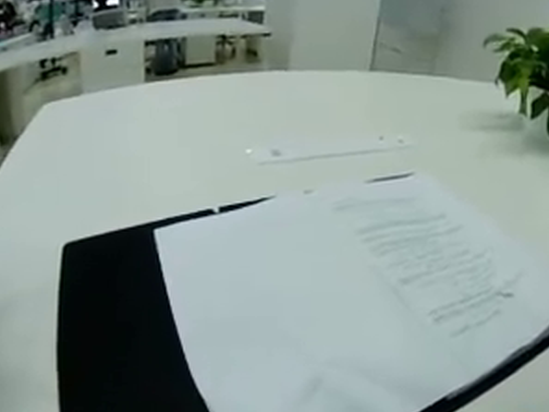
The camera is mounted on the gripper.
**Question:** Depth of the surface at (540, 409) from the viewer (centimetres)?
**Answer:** Around 22.0 centimetres.

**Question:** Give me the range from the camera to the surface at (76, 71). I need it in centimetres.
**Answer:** Around 484.2 centimetres.

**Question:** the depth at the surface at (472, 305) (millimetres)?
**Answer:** Around 310 millimetres.

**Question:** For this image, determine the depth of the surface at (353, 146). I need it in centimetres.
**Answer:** Around 63.4 centimetres.

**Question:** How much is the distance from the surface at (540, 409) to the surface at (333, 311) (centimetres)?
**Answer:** Around 19.3 centimetres.

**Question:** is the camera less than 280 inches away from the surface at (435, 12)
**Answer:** Yes.

